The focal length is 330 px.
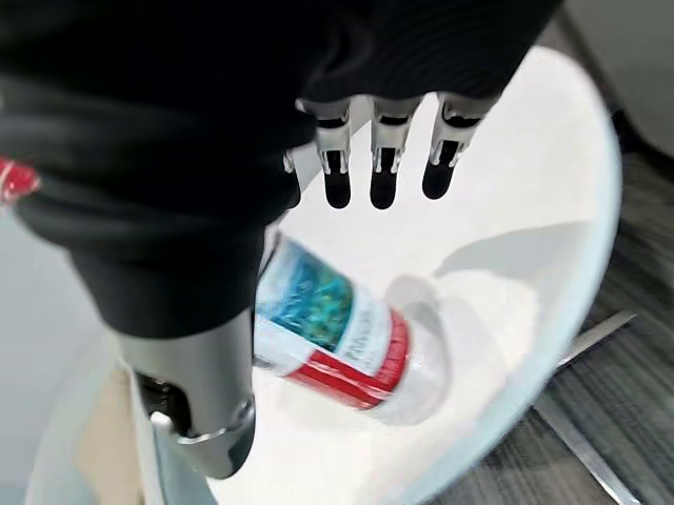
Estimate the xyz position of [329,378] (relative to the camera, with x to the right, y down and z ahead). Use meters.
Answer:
(0.003, 0.049, 0.149)

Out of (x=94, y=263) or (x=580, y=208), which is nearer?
(x=94, y=263)

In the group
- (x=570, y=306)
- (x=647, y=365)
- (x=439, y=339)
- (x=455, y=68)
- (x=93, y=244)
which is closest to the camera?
(x=93, y=244)

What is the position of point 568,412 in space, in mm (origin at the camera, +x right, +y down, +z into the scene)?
(440, 258, 594)

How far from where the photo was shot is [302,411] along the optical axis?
0.879ft

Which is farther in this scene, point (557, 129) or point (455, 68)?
point (557, 129)

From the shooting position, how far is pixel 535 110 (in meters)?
0.249

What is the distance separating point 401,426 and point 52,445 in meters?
1.078

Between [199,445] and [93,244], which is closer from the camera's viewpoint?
[93,244]

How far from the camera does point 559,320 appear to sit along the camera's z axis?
0.165 m

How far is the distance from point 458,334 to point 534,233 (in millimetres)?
74

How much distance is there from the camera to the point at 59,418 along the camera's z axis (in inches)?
34.28

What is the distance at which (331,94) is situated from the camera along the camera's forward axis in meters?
0.061

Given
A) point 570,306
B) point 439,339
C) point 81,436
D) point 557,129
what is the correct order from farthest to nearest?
point 81,436, point 557,129, point 439,339, point 570,306

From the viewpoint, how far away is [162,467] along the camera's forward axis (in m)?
0.517

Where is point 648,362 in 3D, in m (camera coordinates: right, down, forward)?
(0.539, 0.155, 0.544)

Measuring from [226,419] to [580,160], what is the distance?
235mm

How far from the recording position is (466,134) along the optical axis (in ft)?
0.389

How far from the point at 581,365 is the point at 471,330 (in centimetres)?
60.0

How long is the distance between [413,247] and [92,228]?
0.247m

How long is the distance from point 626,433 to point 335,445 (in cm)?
57.8

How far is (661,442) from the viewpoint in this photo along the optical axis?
0.485 meters

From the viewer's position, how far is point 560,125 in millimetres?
222
